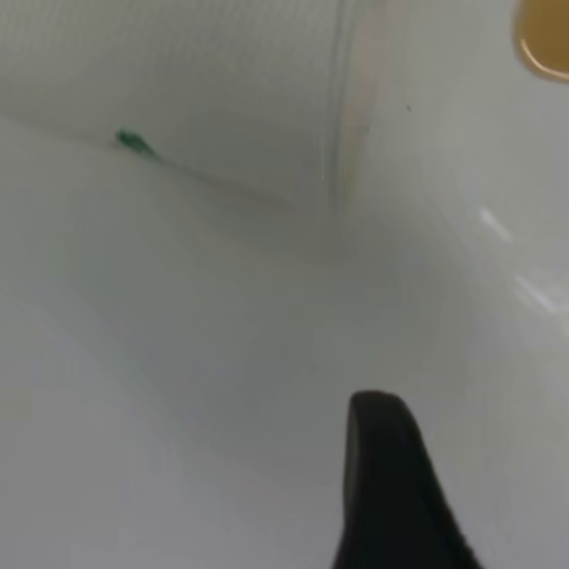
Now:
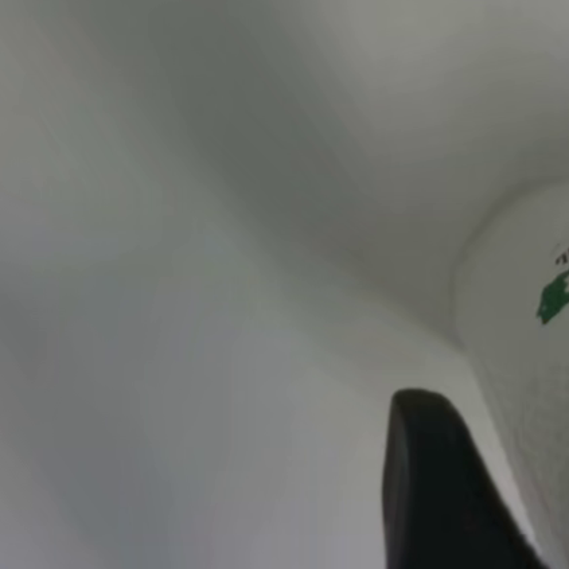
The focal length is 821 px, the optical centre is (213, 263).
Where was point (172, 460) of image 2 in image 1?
[74, 293]
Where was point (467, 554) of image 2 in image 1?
on the gripper
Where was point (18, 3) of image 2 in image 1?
out of view
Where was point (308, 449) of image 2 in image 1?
[176, 281]
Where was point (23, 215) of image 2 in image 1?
out of view
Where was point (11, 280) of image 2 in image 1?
out of view
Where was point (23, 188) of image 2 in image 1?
out of view
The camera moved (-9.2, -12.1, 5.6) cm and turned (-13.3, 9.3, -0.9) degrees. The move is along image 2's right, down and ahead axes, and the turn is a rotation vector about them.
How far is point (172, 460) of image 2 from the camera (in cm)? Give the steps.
In image 1: (74, 293)
Lens distortion: small
Corrected for the turn = (74, 293) rotated by (13.3, -9.3, 0.9) degrees = (-72, 94)
Shift in y = 94 - 460 = -366 px
Pixels from centre = 94 - 263 = -169 px
Depth = (focal length × move down - pixels from centre × move ahead) / shift = (821 × (-12.1) - (-169) × 5.6) / (-366) = (-9934.1 - (-946.4)) / (-366) = -8987.7 / (-366) = 24.6 cm
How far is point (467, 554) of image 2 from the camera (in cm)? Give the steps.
In image 1: it moves with the camera, so can't triangulate
Depth ≈ 8.2 cm
